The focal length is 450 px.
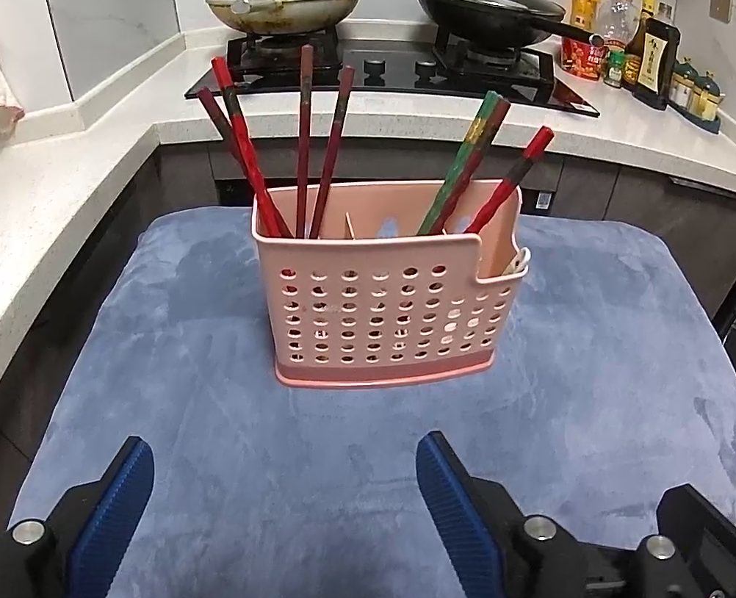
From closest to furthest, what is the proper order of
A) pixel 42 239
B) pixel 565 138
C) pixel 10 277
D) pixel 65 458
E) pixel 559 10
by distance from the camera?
1. pixel 65 458
2. pixel 10 277
3. pixel 42 239
4. pixel 565 138
5. pixel 559 10

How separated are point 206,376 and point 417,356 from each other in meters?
0.17

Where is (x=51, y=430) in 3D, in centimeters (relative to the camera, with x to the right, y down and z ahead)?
(-26.7, 11.3, 30.5)

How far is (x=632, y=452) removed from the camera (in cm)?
32.5

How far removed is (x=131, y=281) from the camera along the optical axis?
17.04 inches

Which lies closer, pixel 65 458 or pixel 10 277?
pixel 65 458

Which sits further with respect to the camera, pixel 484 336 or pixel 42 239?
pixel 42 239

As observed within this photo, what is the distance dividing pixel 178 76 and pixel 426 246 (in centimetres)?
82.5

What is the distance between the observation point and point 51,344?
15.75 inches

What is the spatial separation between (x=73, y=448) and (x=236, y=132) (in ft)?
0.91

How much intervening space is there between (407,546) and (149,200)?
0.62m

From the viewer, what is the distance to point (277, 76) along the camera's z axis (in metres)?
0.76

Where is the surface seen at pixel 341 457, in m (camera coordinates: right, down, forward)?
(-0.017, 0.116, 0.318)

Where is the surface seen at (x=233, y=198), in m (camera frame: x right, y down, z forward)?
(-0.230, -0.178, 0.752)

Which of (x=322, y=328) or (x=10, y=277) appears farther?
(x=10, y=277)

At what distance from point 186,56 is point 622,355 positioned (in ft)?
3.63

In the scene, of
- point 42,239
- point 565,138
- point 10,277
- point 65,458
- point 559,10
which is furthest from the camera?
point 559,10

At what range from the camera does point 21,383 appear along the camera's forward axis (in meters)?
0.35

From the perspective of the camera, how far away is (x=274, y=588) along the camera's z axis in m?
0.24

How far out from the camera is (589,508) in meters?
0.29

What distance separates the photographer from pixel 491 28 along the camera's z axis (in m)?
0.74

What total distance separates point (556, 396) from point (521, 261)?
13.3 cm

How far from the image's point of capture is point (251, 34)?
78.6 cm
